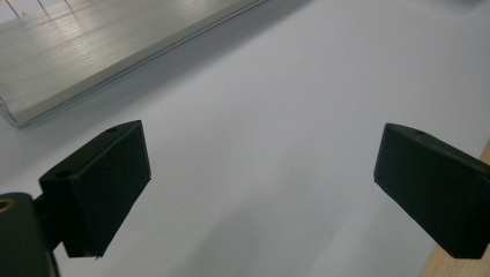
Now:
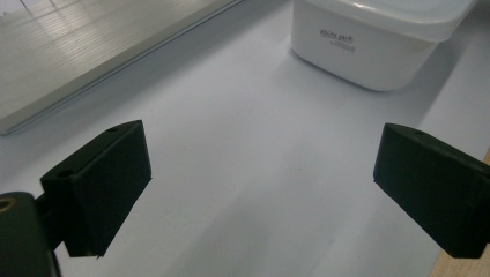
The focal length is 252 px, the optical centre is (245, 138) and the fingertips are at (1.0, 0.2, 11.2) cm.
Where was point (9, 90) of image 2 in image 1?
[28, 85]
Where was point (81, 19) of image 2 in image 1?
[96, 21]
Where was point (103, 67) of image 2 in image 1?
[118, 66]
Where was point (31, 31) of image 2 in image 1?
[48, 31]
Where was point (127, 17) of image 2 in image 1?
[141, 20]
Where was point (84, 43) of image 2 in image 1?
[100, 43]
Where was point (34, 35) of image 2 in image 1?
[51, 34]
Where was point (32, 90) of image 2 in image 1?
[50, 86]
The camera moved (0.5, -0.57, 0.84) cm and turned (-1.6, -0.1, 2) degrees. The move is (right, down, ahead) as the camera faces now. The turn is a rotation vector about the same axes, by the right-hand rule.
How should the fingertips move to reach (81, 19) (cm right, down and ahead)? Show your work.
In image 1: (96, 21)
Lens distortion: small
With the camera's turn undone = (96, 21) rotated by (1.6, 0.1, -2) degrees = (90, 18)
Parallax in x = 90 - 81 = 9 px, too small to triangulate
Depth ≈ 24.9 cm
Right of the camera ≈ -16.4 cm
Down from the camera ≈ -12.0 cm
Offset = (right, down, depth) - fingertips = (-16.4, -12.0, 24.9) - (1.0, 0.2, 11.2) = (-17.4, -12.2, 13.7) cm
Is that point where the fingertips would close? no
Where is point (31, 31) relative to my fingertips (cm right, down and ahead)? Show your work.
In image 1: (48, 31)
Lens distortion: small
With the camera's turn undone = (48, 31) rotated by (1.6, 0.1, -2) degrees = (43, 30)
Parallax in x = 43 - 31 = 12 px
Pixels from centre = 43 - 245 = -202 px
Depth = (focal length × move right - pixels from centre × move ahead) / parallax = (252 × 0.5 - (-202) × 0.84) / 12 = (126 - (-169.68)) / 12 = 295.68 / 12 = 24.6 cm
Right of the camera ≈ -21.0 cm
Down from the camera ≈ -10.6 cm
Offset = (right, down, depth) - fingertips = (-21.0, -10.6, 24.6) - (1.0, 0.2, 11.2) = (-22.0, -10.8, 13.4) cm
Is that point where the fingertips would close? no
